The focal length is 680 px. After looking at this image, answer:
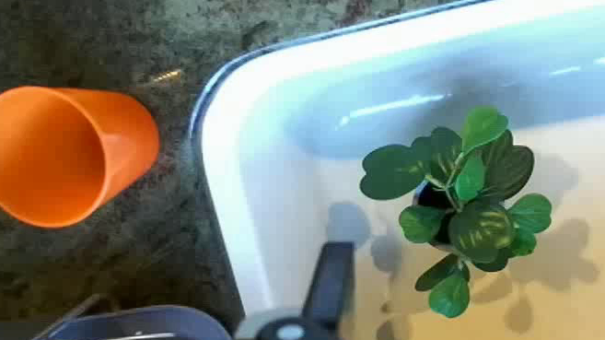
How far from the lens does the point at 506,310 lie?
44.3 centimetres

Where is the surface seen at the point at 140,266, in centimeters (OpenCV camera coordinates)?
(-11.1, 6.8, 49.1)

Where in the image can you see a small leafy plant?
[483,219]

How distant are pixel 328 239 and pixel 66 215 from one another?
16.3cm

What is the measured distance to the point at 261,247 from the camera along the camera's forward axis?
1.513 feet

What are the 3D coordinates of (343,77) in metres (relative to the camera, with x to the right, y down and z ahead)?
(0.027, -0.059, 0.439)

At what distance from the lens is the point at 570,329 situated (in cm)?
43.4

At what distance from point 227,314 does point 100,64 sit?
0.187 metres

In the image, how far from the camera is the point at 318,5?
0.425 metres

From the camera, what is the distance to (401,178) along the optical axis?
0.381m

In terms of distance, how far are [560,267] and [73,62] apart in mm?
347

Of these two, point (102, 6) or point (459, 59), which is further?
point (102, 6)

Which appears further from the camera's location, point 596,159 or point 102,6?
point 102,6

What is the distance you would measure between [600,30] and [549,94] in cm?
4.8

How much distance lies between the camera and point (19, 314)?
1.708 ft

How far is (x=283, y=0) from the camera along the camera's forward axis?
42.9cm

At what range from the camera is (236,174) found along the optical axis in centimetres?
45.8

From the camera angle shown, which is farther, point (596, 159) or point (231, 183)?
point (231, 183)
